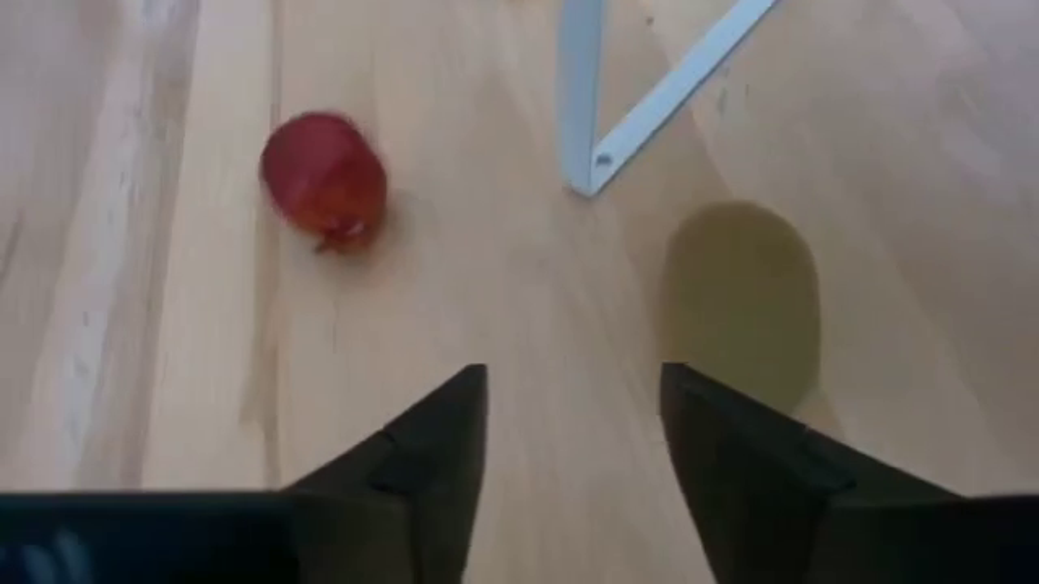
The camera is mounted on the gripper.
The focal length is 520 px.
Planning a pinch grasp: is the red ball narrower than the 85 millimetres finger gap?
Yes

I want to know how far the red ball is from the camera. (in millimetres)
186

